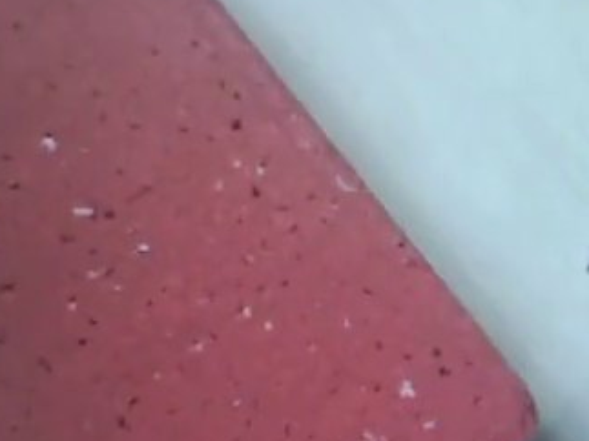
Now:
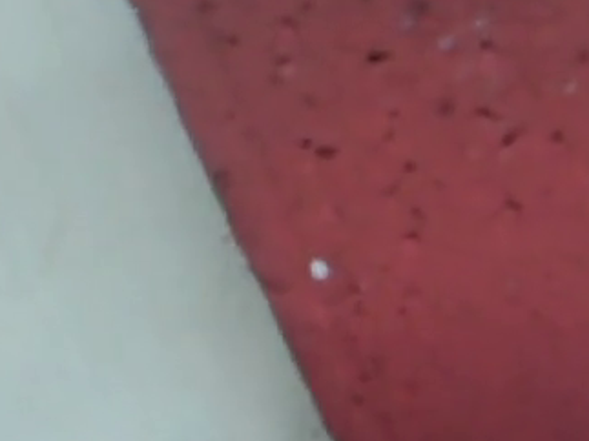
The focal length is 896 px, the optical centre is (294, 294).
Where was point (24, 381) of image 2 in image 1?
out of view
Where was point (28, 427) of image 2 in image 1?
out of view
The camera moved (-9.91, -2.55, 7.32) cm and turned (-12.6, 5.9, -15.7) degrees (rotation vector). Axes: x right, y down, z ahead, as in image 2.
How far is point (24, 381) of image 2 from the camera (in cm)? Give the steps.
Match in image 1: out of view, so can't triangulate
Depth by eye ~ 15.3 cm
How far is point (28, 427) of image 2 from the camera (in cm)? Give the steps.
Match in image 1: out of view, so can't triangulate
Depth by eye ~ 15.5 cm
